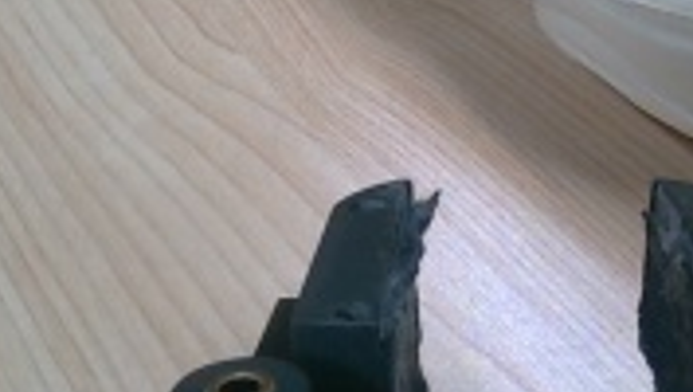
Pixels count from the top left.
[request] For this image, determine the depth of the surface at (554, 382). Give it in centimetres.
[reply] around 16.1 centimeters
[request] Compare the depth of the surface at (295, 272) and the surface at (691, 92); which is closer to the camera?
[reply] the surface at (691, 92)
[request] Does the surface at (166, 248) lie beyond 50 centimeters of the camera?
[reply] nope
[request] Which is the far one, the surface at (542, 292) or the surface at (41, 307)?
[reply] the surface at (41, 307)
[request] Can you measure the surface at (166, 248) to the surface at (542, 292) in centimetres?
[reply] around 8.6 centimeters
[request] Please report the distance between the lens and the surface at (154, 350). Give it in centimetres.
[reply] around 18.6 centimeters
